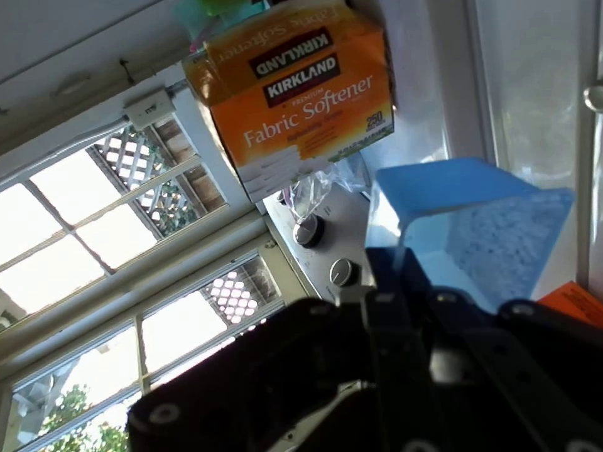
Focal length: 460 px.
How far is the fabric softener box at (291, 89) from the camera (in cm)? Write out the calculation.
Real span ≈ 18.9 cm
Opposite edges: (215, 129), (386, 42)
Span in the image = √((386 − 215)² + (129 − 42)²) = 192 px
Depth = focal length × real span ÷ span in the image = 460 × 18.9 ÷ 192 = 45.3 cm
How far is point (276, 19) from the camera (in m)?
0.446
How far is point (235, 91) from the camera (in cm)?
41.6
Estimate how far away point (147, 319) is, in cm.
146.7
